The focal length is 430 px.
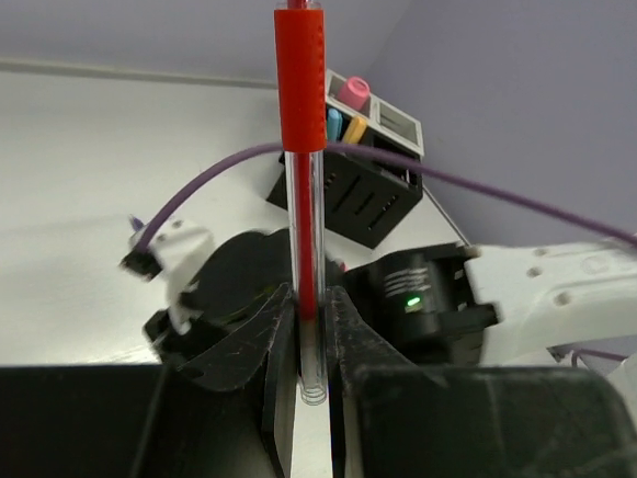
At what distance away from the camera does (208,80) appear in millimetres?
741

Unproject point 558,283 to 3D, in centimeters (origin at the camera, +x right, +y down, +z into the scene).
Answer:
(13.8, 2.6, 24.1)

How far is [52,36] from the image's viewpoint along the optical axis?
586 mm

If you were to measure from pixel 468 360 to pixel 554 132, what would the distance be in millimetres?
625

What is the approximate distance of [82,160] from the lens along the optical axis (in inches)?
20.37

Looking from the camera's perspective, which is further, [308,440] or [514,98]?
[514,98]

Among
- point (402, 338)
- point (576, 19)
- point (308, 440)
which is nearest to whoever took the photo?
point (402, 338)

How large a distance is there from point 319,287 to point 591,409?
9.1 cm

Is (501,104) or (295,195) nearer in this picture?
(295,195)

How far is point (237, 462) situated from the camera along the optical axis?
2.51 inches

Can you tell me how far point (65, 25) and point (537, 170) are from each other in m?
0.772

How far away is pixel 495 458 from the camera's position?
1.17 inches

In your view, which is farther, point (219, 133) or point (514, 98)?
point (514, 98)

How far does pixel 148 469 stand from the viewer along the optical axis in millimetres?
37

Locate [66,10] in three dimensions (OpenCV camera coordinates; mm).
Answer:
(-330, -300, 571)

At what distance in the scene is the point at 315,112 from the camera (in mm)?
96

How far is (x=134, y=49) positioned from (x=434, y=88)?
567mm

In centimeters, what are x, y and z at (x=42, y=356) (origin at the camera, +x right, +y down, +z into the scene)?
(-24.1, 10.3, 37.5)

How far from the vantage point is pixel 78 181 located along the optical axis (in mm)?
498

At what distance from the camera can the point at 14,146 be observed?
48.7cm

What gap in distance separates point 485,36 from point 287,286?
0.819m

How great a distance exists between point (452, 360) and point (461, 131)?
2.311ft

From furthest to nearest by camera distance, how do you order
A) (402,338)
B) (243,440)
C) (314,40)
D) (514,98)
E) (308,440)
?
1. (514,98)
2. (308,440)
3. (402,338)
4. (314,40)
5. (243,440)
